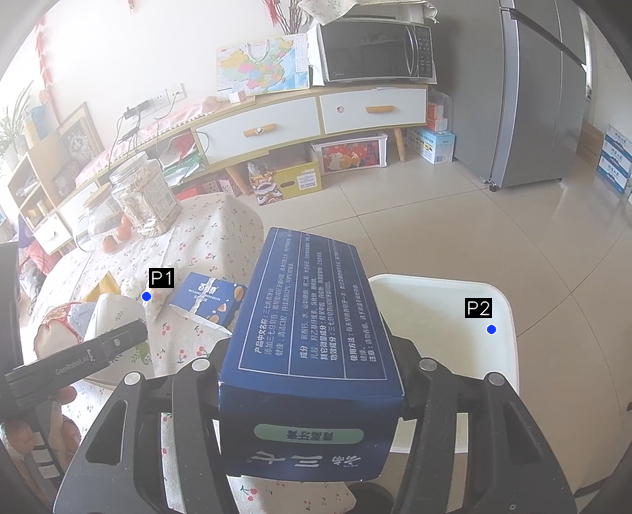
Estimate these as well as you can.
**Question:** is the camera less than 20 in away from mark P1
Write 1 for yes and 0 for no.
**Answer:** 1

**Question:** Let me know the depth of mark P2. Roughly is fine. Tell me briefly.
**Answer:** Estimated at 11 in.

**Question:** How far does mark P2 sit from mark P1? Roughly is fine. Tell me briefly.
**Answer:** 19 in

